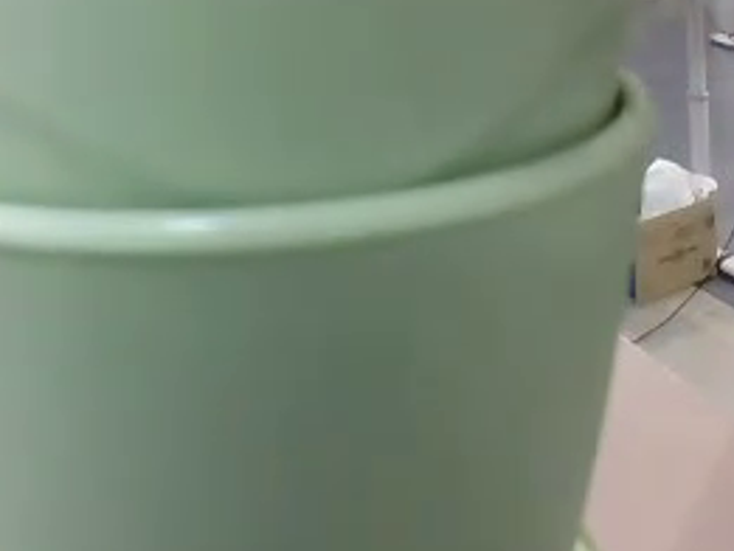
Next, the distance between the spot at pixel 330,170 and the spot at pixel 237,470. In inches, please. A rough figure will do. I'd say 1 in.
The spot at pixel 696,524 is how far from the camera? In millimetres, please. It's roughly 523 mm from the lens.
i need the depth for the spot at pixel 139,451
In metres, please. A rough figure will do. It's 0.07 m away.
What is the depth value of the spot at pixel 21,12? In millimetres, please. I'd say 59 mm.
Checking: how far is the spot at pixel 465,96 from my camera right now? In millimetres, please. 68 mm.
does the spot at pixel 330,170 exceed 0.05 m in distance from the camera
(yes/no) yes
